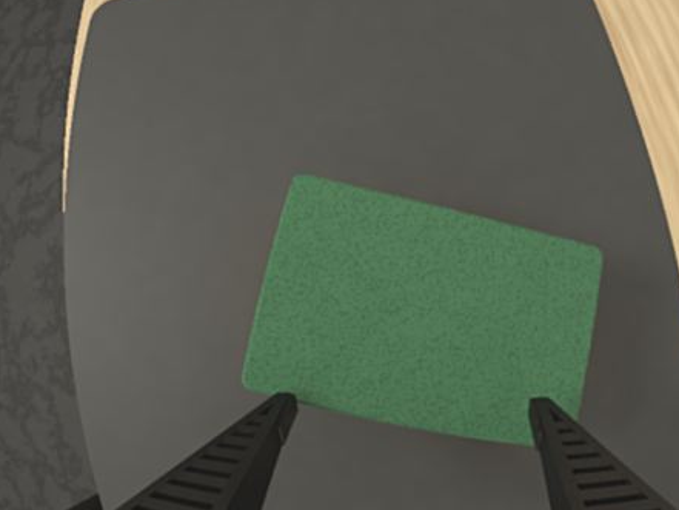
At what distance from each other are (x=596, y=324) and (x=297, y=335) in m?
0.12

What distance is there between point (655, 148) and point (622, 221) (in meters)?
0.05

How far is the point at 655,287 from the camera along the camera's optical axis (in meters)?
0.17

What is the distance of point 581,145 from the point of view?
18.8 centimetres

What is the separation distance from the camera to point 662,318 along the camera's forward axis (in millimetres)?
171

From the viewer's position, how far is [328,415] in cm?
17.5

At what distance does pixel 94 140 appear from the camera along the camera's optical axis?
0.668ft

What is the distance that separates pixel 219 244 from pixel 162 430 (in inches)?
3.17

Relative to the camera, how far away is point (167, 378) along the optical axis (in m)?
0.18

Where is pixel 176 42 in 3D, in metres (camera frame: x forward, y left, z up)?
(0.210, 0.087, 0.103)

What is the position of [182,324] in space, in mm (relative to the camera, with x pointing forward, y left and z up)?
(185, 66, -28)

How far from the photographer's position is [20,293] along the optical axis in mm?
993

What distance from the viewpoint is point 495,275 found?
0.460ft
